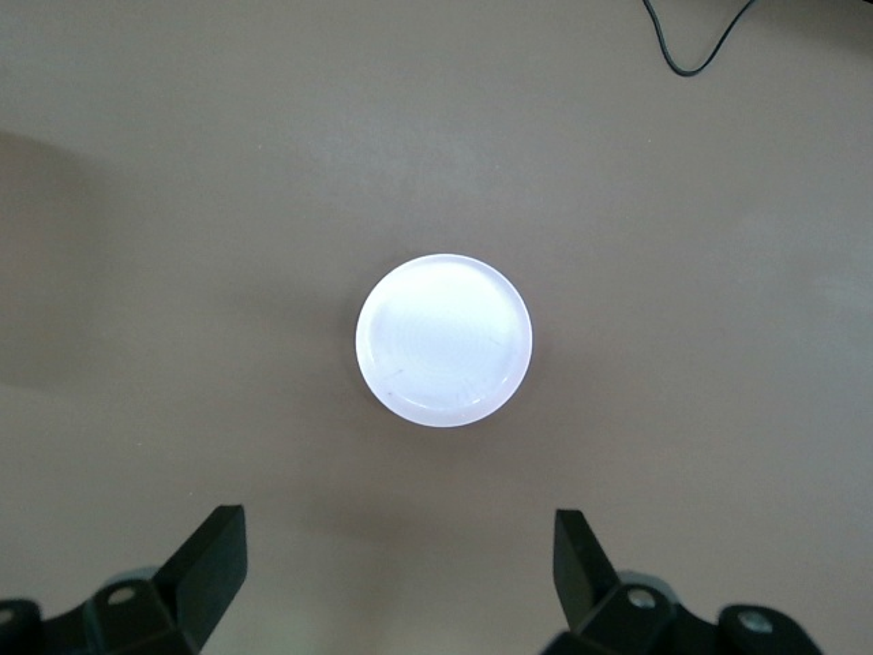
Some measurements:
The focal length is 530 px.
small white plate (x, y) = [444, 343]
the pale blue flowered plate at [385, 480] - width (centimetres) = Pale blue flowered plate not found.
